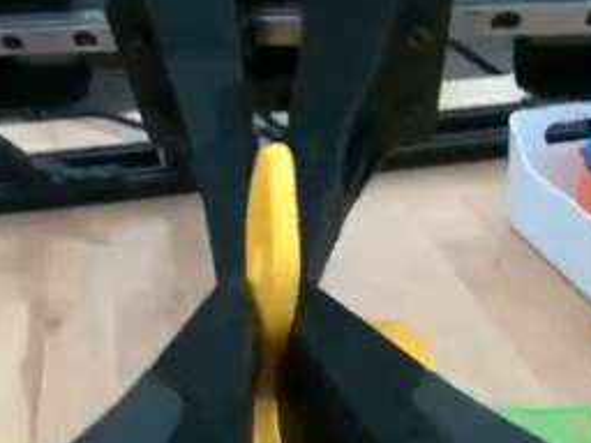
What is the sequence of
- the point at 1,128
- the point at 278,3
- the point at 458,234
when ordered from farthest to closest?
1. the point at 1,128
2. the point at 458,234
3. the point at 278,3

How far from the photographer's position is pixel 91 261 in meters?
0.525

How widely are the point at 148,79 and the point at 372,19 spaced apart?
0.050 m

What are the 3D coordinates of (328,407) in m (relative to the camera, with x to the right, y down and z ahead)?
(0.003, 0.018, 0.074)

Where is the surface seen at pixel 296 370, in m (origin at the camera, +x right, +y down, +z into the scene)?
(0.000, 0.017, 0.086)

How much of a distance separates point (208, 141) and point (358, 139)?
0.035m

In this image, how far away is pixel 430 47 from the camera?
0.164 metres

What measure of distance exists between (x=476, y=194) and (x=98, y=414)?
0.351 metres

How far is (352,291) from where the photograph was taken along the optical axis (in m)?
0.503

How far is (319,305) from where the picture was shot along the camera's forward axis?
3.77 inches

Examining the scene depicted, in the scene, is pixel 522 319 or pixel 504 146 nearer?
pixel 522 319

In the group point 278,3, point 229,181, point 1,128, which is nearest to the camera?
point 229,181

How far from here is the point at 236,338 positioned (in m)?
0.084

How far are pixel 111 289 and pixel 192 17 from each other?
36.7 centimetres

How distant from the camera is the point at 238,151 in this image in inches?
5.73

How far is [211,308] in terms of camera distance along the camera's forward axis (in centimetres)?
9.4

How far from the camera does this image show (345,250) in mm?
545

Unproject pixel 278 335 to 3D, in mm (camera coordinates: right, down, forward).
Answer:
(-2, 14, 92)

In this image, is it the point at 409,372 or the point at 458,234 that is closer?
the point at 409,372

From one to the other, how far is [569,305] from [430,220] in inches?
4.71

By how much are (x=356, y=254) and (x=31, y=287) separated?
0.227m

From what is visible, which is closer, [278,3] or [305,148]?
[305,148]

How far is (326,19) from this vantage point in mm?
155
